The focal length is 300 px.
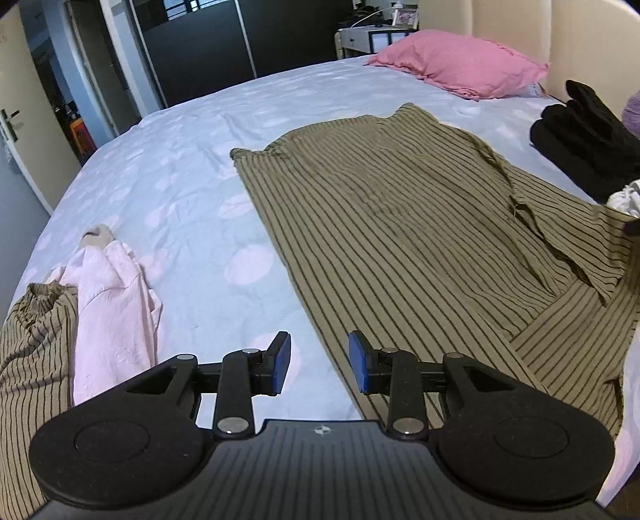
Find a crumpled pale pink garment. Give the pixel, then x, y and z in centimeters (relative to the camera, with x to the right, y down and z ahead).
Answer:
(112, 312), at (-25.3, 5.6, 29.1)

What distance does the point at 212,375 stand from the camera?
0.303 feet

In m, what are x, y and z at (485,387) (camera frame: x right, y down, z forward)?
(0.051, 0.038, 0.080)

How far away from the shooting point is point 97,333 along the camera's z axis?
26.3 cm

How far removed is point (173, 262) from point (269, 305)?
0.195 meters

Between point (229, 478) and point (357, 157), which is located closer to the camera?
point (229, 478)

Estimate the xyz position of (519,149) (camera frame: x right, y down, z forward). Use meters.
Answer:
(0.424, -0.254, 0.516)

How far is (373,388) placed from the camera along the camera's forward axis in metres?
0.098

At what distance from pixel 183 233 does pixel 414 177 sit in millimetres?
406

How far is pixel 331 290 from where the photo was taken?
12.94 inches

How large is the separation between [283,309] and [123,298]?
8.20 inches

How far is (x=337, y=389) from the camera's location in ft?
0.911

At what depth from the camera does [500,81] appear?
2.236 feet

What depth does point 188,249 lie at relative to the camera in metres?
0.448

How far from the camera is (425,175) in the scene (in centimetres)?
46.5

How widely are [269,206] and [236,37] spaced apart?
6.062 feet

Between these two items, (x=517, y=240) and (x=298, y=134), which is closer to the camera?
(x=517, y=240)

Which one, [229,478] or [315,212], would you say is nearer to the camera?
[229,478]
